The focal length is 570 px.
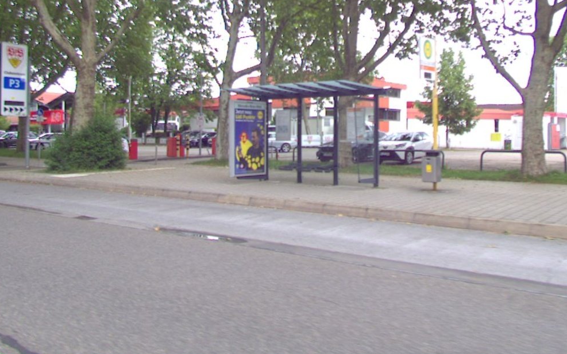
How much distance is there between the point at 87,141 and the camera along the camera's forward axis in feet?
68.6

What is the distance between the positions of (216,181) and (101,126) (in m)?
6.99

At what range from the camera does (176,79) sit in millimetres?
63651

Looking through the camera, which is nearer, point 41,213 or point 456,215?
point 456,215

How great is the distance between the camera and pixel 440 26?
24838mm

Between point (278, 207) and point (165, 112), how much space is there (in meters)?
54.0

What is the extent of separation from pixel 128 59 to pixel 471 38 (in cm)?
2306

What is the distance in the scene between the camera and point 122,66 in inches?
1583

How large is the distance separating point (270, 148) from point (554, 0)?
9.24 metres

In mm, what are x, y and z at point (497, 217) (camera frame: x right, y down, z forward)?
(3481, 642, 9354)

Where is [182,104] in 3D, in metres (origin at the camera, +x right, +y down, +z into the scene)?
(-10.59, -7.42, 60.20)

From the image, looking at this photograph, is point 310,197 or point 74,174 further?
point 74,174

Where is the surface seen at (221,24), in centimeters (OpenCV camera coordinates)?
(-331, -783, 2987)

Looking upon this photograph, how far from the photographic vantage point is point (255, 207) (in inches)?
482

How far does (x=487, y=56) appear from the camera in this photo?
16.8 m

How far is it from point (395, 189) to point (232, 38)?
15452 millimetres

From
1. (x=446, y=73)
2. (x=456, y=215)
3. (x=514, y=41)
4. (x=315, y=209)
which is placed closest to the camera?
(x=456, y=215)

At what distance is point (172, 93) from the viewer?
58.0 metres

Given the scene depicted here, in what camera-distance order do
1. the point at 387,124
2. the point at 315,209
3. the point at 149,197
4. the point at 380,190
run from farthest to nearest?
the point at 387,124, the point at 149,197, the point at 380,190, the point at 315,209

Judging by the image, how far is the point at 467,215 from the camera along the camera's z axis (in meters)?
9.61

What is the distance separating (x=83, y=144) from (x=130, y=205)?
8669 mm

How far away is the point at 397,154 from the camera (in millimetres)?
24941
